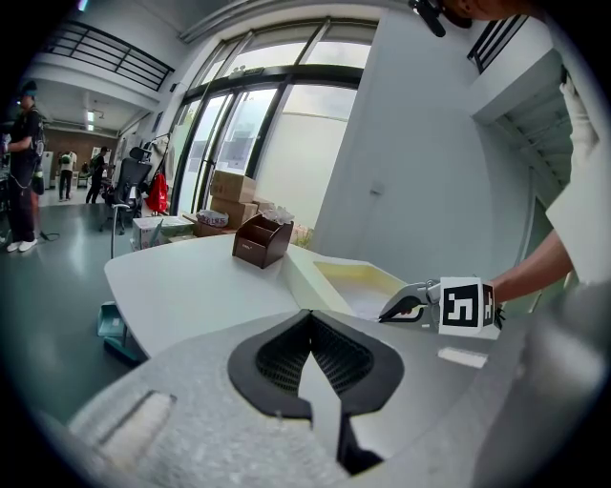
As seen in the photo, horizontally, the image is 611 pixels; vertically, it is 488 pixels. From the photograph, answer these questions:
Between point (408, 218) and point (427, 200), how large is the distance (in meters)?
0.22

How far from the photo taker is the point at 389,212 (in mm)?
1002

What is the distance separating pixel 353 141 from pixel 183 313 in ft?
4.33

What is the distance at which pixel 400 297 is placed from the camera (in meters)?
0.23

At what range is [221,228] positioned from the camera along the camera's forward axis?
0.81 metres

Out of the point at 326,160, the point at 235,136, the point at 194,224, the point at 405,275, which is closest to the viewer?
the point at 194,224

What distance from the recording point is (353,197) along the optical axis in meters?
1.05

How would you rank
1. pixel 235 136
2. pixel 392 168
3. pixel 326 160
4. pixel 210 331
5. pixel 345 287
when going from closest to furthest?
pixel 210 331 → pixel 345 287 → pixel 392 168 → pixel 326 160 → pixel 235 136

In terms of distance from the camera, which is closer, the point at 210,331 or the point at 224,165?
the point at 210,331

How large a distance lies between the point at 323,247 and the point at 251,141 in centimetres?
153.1

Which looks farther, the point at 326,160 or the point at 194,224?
the point at 326,160

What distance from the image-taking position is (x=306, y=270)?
27.5 centimetres

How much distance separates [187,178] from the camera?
6.017 ft

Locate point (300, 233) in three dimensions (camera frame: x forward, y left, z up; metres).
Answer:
(1.495, 0.062, 0.078)

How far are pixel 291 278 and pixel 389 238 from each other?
1.01m

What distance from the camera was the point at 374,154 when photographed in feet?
3.15

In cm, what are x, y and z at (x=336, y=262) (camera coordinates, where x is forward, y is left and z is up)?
(38.4, -8.2, -5.7)

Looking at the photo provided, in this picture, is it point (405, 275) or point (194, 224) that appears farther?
point (405, 275)

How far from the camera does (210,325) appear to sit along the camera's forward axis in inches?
6.02

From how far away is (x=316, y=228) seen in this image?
112.5 cm

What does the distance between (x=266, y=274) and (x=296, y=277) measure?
0.299ft

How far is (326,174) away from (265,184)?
0.68m

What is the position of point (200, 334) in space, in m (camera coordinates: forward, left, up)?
(0.135, 0.128, -0.113)
